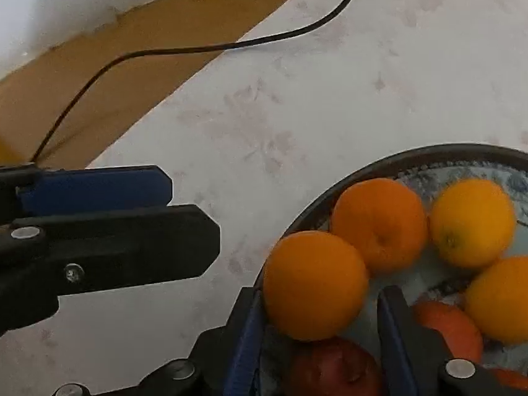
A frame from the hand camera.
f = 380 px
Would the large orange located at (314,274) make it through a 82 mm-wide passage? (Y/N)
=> Y
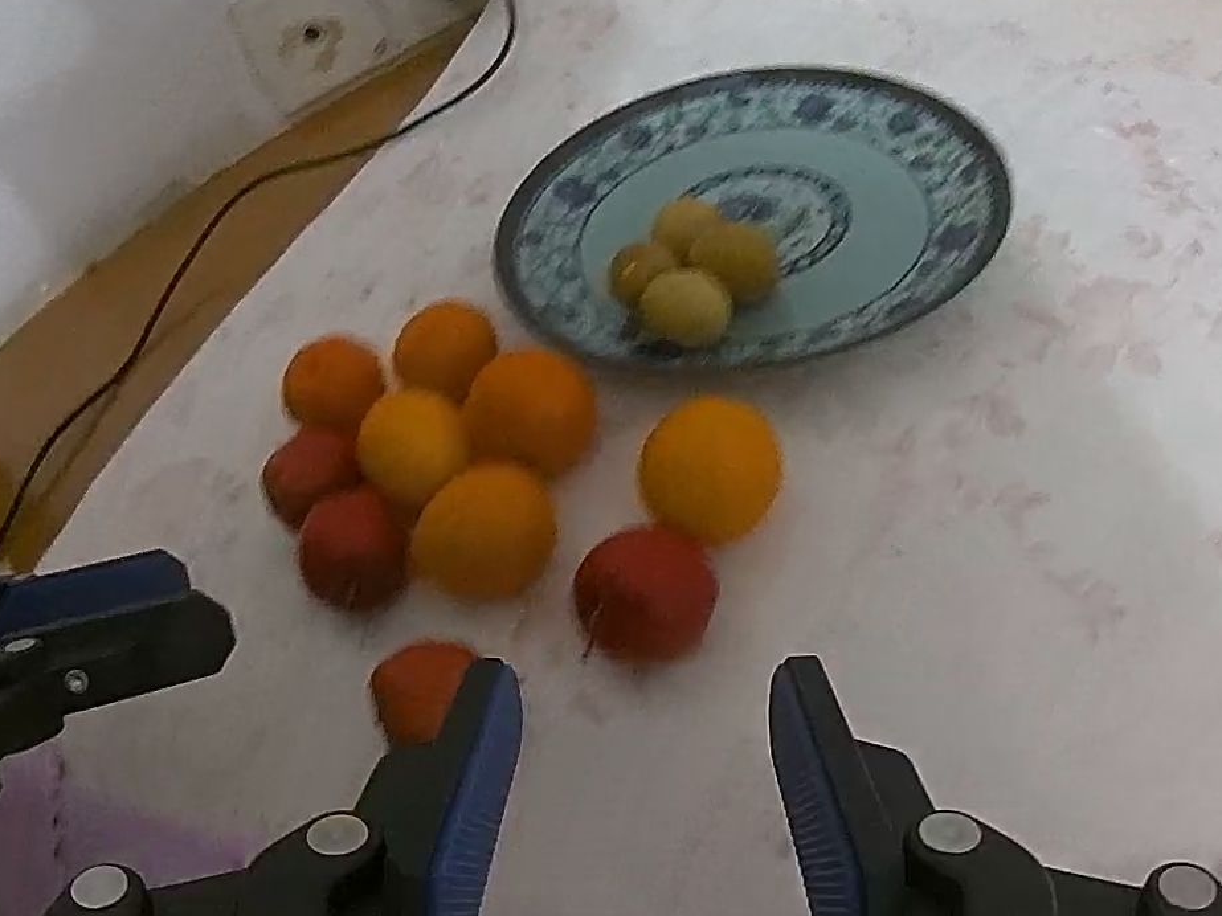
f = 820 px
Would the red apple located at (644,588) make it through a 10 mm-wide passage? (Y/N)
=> N
